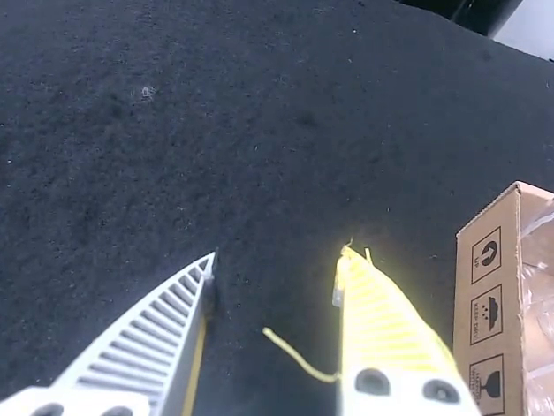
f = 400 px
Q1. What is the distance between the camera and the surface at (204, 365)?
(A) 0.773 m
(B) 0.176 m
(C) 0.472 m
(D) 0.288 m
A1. B

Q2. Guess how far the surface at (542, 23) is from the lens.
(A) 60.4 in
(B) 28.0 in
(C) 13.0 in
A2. A

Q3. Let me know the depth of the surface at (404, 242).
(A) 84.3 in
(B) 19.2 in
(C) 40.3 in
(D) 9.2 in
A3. D

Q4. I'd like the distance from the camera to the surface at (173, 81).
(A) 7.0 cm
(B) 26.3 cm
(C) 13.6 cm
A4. B

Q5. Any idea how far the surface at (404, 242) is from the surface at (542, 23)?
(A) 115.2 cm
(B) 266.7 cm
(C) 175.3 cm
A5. C

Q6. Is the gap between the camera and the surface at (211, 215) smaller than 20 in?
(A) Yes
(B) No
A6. A

